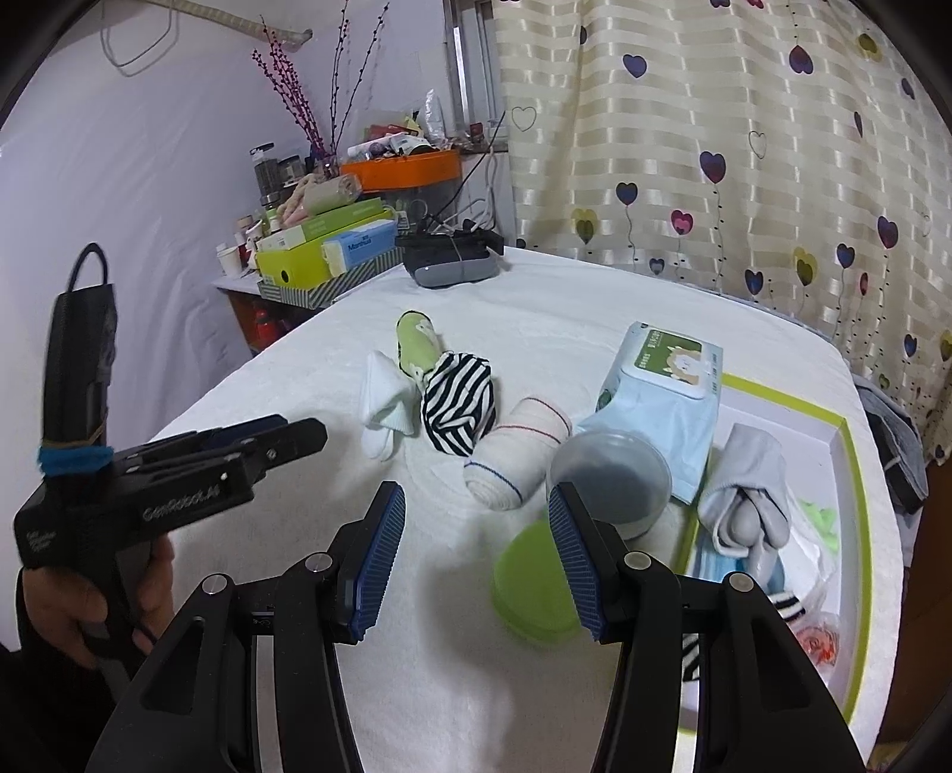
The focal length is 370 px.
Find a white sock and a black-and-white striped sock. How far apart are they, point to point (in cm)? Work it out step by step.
White sock: at (383, 404), depth ≈ 26.3 cm
Black-and-white striped sock: at (457, 404), depth ≈ 27.7 cm
Difference across the image ≈ 5.4 cm
Depth difference = 27.7 - 26.3 = 1.4 cm
Total distance = √(difference across the image² + depth difference²) = √(5.4² + 1.4²) = 5.6 cm
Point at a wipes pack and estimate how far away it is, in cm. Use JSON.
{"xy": [661, 380], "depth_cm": 21.8}
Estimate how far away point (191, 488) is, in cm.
10.1
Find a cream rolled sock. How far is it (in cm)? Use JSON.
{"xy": [518, 452], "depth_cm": 22.1}
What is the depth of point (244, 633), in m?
0.059
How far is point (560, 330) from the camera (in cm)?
40.8
